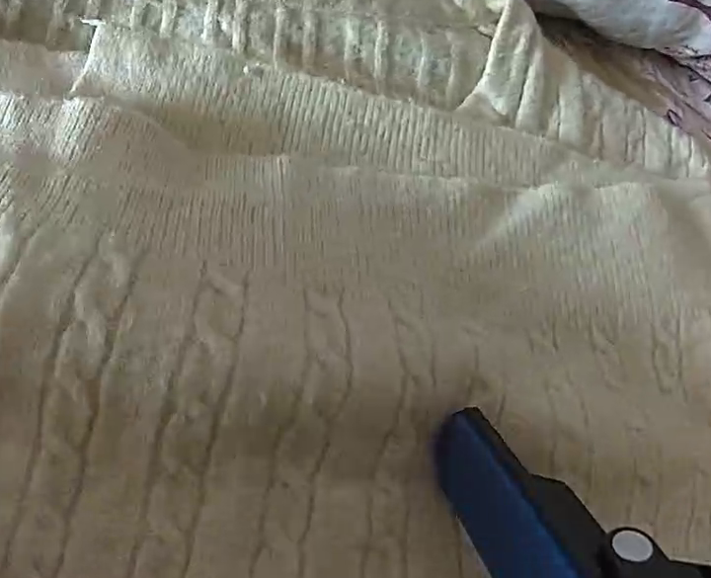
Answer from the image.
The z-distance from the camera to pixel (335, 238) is 5.2 in.
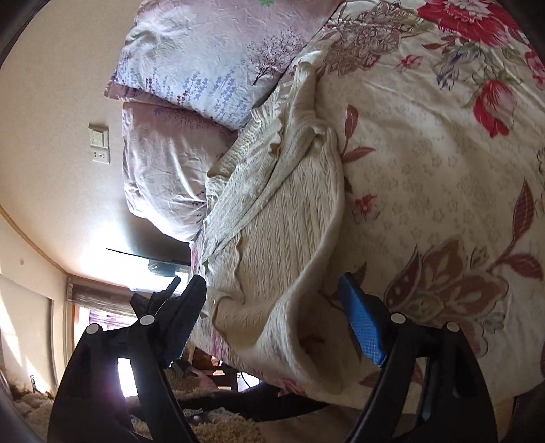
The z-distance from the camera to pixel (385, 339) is 2.5 in.
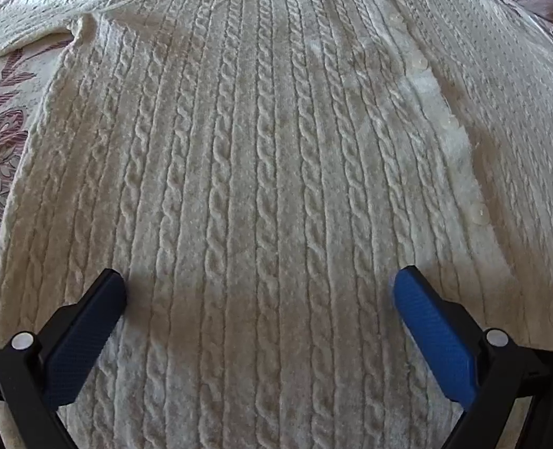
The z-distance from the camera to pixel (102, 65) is 5.7 in.
